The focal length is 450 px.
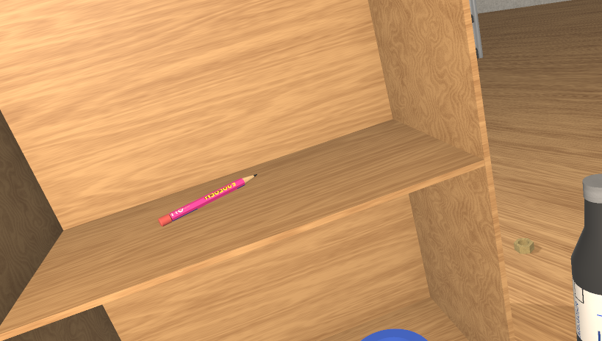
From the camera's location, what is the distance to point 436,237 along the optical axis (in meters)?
0.581

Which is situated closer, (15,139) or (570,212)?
(15,139)

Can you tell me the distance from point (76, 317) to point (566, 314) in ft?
1.989

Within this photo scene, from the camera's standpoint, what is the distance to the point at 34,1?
18.34 inches

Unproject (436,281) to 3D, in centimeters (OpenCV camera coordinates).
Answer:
(19.2, 15.7, 63.8)

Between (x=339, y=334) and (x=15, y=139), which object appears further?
(x=339, y=334)

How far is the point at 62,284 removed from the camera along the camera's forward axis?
0.403 metres

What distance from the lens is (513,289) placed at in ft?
2.174

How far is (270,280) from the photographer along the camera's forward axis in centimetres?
62.0

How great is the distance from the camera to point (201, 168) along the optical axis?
0.554 metres

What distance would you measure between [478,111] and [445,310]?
0.363 m

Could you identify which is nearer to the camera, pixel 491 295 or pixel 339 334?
pixel 491 295

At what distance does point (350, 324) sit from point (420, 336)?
13.9 centimetres

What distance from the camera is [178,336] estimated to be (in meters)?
0.614

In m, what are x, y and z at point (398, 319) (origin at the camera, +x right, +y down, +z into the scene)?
(0.143, 0.219, 0.664)

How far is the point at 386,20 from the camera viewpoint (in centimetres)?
50.7

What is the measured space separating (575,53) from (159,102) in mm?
1772
